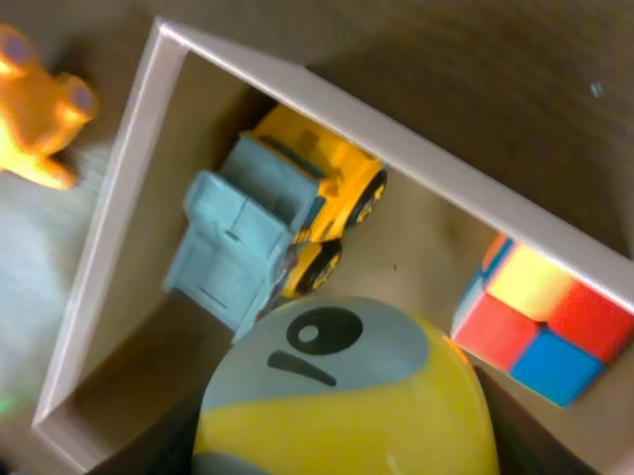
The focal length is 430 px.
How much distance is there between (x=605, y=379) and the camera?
149 mm

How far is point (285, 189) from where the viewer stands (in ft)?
0.537

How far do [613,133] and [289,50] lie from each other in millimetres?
157

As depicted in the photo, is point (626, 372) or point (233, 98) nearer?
point (626, 372)

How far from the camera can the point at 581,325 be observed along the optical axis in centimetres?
15.1

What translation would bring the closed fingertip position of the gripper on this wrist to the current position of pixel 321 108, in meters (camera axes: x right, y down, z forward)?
(-0.002, -0.075, 0.040)

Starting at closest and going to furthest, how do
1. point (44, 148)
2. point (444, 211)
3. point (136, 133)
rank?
point (136, 133), point (444, 211), point (44, 148)

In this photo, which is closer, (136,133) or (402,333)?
(402,333)

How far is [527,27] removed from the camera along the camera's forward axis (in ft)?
0.593

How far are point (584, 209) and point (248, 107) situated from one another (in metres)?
0.157

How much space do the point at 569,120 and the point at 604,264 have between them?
7.3 cm

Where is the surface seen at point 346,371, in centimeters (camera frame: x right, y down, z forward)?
(0.5, 2.2, 7.0)

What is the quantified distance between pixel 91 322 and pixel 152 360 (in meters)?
0.069

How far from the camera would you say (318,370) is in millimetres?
71

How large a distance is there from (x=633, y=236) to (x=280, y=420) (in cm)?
18.9

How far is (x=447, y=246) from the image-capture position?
0.698 feet

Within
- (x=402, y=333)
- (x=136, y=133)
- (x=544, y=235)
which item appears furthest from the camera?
(x=136, y=133)

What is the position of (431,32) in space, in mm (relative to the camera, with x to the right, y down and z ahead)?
(53, -95, 196)

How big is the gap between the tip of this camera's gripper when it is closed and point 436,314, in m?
0.142

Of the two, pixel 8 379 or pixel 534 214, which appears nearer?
pixel 534 214

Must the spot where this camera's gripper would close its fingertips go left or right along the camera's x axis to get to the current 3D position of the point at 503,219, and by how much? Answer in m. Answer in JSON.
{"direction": "right", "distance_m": 0.050}

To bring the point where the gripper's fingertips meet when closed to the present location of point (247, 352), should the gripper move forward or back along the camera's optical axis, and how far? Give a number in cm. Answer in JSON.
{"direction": "back", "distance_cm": 1.7}

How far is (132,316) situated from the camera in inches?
8.59

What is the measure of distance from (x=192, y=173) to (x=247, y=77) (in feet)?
0.235

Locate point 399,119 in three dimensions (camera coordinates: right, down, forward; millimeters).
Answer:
(41, -58, 209)

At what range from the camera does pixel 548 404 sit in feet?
0.543

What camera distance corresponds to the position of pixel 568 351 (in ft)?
0.508
